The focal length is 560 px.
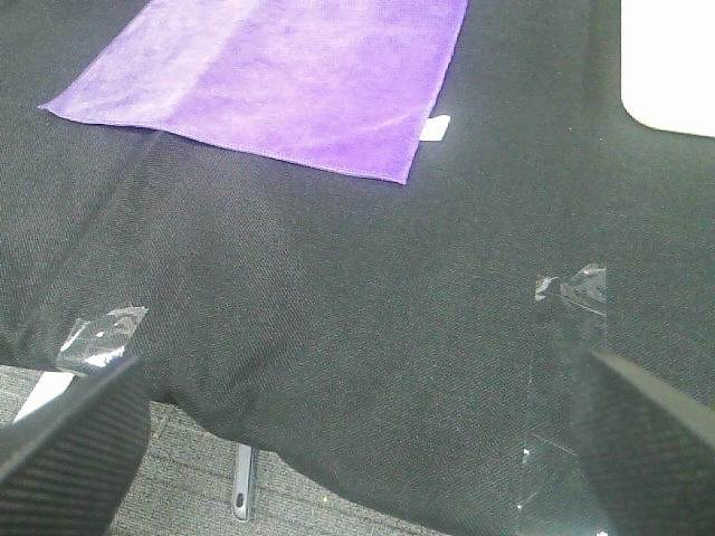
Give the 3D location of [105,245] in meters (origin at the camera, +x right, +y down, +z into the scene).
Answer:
(-0.185, -0.003, 0.413)

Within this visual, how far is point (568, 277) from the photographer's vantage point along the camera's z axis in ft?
1.236

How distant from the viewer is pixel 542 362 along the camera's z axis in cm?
34.5

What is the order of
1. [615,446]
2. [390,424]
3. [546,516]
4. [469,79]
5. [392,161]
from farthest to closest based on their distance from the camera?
1. [469,79]
2. [392,161]
3. [390,424]
4. [546,516]
5. [615,446]

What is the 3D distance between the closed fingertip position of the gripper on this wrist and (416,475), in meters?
0.217

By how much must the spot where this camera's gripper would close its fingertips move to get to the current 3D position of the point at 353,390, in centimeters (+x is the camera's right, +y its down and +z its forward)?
(-0.3, 5.5, 22.1)

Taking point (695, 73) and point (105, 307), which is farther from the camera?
point (695, 73)

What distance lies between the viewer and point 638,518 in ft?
0.320

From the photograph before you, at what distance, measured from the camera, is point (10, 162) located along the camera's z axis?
1.537ft

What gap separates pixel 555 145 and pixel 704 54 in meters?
0.170

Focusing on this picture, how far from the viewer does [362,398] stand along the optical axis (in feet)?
1.109

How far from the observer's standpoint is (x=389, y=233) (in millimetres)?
405

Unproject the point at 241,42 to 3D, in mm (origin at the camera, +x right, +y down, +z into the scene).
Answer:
(-111, -197, 537)

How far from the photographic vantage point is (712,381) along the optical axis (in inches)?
13.09

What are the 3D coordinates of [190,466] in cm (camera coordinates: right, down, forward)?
(-31.5, 41.0, 106.1)

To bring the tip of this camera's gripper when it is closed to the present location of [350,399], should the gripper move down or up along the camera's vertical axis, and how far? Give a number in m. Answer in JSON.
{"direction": "down", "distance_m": 0.060}

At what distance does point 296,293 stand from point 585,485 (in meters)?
0.206

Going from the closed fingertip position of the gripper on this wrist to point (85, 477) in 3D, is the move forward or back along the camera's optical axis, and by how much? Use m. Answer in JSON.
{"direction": "back", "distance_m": 0.026}

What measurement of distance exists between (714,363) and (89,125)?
0.501 meters

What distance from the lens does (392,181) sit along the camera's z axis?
0.433 metres

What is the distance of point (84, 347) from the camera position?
0.368 metres

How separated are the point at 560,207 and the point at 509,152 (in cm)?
6.3

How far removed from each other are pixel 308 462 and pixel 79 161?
0.314 m

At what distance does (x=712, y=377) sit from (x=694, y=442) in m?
0.302

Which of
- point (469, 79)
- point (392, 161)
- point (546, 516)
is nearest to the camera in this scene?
point (546, 516)

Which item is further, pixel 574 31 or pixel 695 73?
pixel 574 31

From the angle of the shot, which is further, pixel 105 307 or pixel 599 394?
pixel 105 307
